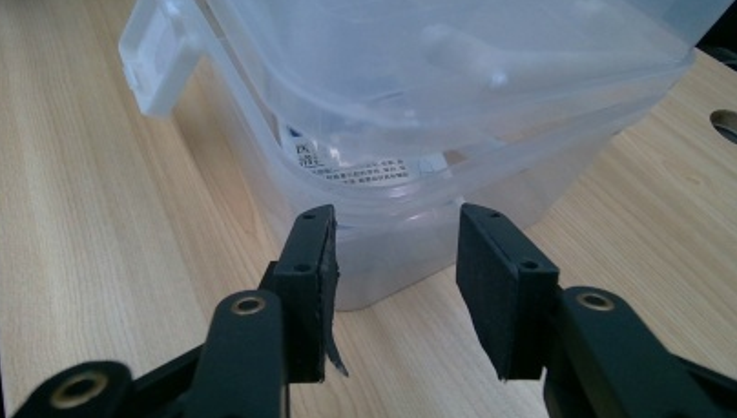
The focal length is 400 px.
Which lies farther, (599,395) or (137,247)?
(137,247)

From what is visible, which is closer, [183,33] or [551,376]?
[551,376]

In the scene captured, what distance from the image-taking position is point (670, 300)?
23.0cm

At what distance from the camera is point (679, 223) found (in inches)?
10.40

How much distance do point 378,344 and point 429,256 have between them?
5.0 centimetres

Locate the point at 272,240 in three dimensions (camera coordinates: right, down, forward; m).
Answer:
(-0.054, 0.017, 0.223)

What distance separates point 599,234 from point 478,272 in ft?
0.66

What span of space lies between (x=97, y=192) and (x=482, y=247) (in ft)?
0.76

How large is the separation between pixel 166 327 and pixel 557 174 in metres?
0.21

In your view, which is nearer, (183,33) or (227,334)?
(227,334)

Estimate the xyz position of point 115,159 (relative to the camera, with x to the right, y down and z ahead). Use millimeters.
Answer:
(-156, -30, 242)

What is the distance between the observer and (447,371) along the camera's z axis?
192mm

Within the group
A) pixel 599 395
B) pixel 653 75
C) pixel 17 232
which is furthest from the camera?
pixel 17 232

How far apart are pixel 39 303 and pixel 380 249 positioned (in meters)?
0.17

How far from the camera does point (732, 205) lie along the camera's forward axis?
0.28m

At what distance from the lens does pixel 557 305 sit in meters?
0.07

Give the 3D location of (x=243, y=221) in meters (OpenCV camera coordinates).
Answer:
(-0.072, 0.007, 0.227)

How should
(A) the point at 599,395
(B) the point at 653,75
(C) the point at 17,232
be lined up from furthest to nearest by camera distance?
(C) the point at 17,232 → (B) the point at 653,75 → (A) the point at 599,395

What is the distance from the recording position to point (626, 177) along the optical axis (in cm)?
28.4

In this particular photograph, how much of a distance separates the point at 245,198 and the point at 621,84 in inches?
7.77

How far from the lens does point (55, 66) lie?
284mm

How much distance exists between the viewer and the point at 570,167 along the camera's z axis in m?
0.21

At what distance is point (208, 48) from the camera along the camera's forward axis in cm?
16.8
